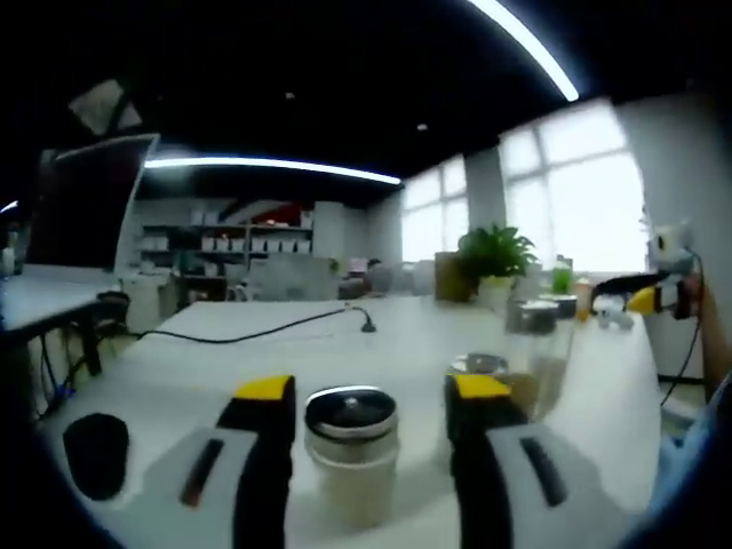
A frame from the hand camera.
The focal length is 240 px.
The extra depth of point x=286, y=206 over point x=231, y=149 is 207 cm.
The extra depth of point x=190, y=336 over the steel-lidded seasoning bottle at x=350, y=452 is 31 cm.
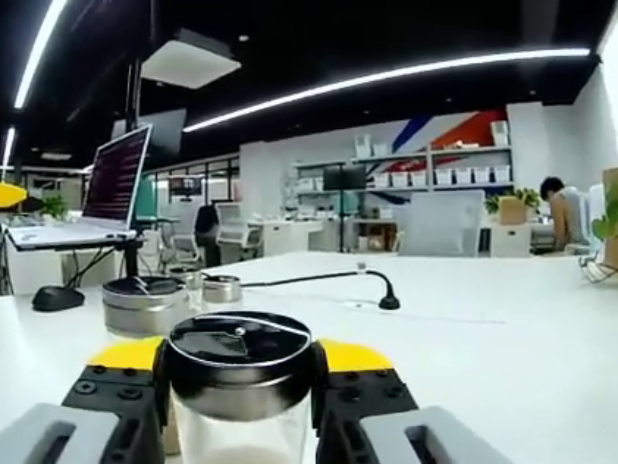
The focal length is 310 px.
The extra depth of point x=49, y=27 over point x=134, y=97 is 79 cm.
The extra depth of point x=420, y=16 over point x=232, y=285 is 216 cm.
